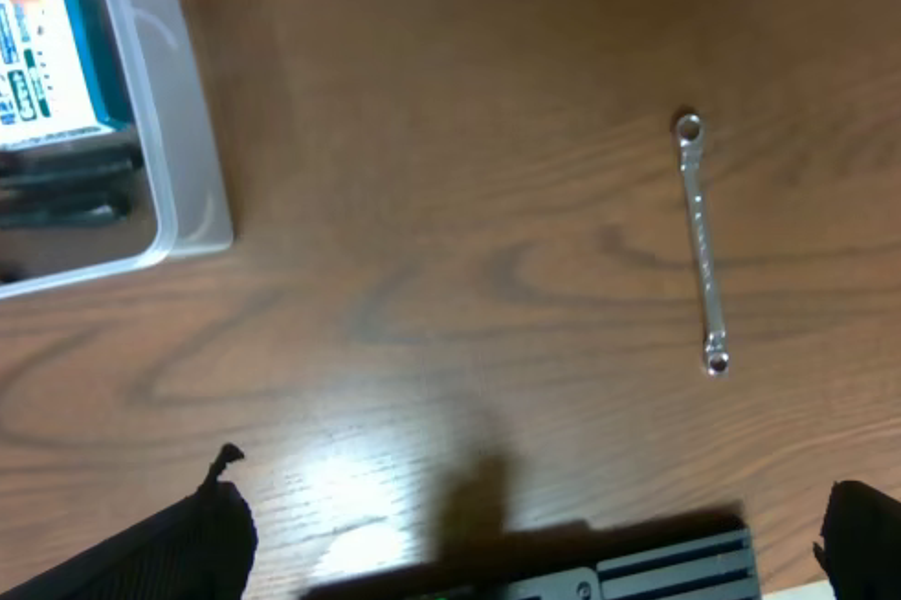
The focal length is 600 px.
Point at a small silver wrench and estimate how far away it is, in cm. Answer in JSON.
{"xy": [701, 243], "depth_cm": 38.3}
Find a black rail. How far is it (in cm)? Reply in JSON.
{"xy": [665, 573], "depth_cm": 37.8}
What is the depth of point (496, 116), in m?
0.37
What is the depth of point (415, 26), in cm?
36.7
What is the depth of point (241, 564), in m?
0.09
